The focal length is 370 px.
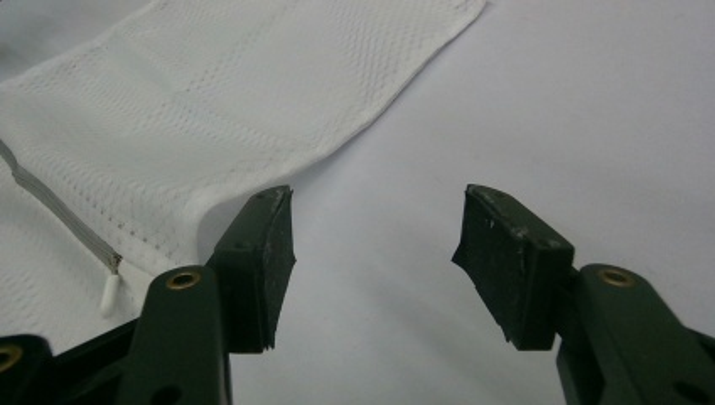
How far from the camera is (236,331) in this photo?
7.3cm

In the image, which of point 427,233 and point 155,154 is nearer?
point 427,233

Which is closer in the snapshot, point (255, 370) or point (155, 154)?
point (255, 370)

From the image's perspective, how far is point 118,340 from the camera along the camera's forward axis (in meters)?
0.065

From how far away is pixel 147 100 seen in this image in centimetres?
27.5

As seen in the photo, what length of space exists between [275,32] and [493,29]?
0.540 feet

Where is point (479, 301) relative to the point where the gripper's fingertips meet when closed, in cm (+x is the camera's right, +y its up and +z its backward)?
(4.0, -3.3, -3.4)

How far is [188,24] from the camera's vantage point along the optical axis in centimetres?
33.2

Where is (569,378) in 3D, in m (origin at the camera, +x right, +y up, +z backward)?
(0.040, -0.033, -0.068)

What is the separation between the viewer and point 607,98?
0.623 ft

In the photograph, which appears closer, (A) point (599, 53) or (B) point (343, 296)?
(B) point (343, 296)

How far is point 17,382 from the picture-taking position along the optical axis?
0.172ft

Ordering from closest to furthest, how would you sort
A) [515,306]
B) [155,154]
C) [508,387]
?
[515,306], [508,387], [155,154]

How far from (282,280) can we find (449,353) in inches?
3.20

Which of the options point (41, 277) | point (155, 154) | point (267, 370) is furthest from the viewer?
point (155, 154)

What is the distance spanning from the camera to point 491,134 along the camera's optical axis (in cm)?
19.3

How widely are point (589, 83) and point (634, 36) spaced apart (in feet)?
0.158

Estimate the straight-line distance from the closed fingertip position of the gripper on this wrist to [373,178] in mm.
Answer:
82

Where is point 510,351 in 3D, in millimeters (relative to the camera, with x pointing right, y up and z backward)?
(56, -55, -134)

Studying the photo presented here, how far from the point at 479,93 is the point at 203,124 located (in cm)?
17.7

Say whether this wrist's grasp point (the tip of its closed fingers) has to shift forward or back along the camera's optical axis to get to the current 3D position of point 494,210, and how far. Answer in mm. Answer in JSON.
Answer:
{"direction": "back", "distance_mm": 25}

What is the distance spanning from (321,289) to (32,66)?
38.7 centimetres

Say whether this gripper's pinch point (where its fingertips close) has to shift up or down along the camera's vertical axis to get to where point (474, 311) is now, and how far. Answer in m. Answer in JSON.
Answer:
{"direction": "down", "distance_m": 0.037}

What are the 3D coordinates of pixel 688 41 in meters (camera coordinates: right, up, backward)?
(0.182, 0.088, -0.200)

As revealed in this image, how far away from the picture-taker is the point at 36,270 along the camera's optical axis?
0.666 feet

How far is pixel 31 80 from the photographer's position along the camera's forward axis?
332mm

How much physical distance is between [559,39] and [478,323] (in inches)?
7.20
